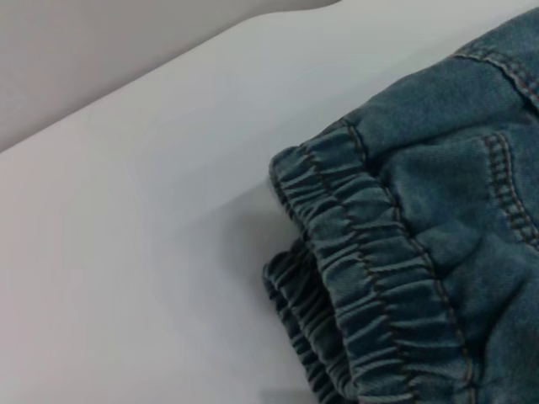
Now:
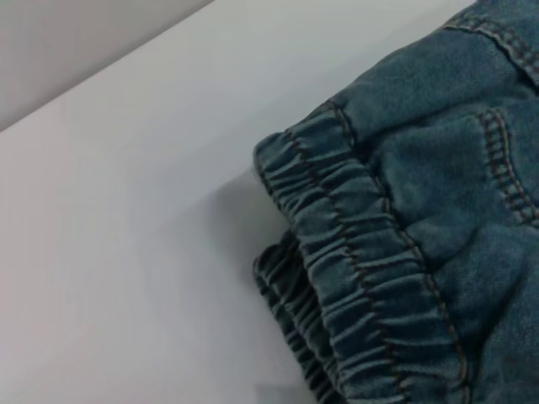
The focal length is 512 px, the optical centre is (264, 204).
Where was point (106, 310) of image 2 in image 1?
[119, 309]
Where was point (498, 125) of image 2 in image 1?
[502, 147]
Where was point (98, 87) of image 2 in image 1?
[124, 100]
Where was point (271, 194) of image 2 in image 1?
[284, 203]
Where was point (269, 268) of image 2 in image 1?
[278, 273]
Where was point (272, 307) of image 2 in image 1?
[279, 311]
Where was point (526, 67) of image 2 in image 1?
[531, 96]
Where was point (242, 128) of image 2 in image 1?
[259, 143]
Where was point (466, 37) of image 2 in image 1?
[474, 66]
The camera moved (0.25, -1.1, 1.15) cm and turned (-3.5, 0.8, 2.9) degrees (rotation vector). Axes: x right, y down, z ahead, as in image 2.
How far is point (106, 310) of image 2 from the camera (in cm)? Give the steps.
Same point in image 1: (119, 309)
Lens distortion: small
With the camera's turn undone = (119, 309) rotated by (3.5, -0.8, -2.9) degrees = (118, 284)
Parallax in y = 284 − 310 = -26 px
Pixels from centre = 284 − 204 = 80 px
Depth = (focal length × move down − pixels from centre × move ahead) / parallax = (512 × (-1.1) − 80 × 1.15) / (-26) = (-563.2 − 92) / (-26) = -655.2 / (-26) = 25.2 cm
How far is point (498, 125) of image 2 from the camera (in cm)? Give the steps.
Same point in image 1: (502, 147)
Lens distortion: small
With the camera's turn undone = (502, 147) rotated by (3.5, -0.8, -2.9) degrees = (492, 104)
Parallax in y = 104 − 125 = -21 px
Pixels from centre = 104 − 204 = -100 px
Depth = (focal length × move down − pixels from centre × move ahead) / parallax = (512 × (-1.1) − (-100) × 1.15) / (-21) = (-563.2 − (-115)) / (-21) = -448.2 / (-21) = 21.3 cm
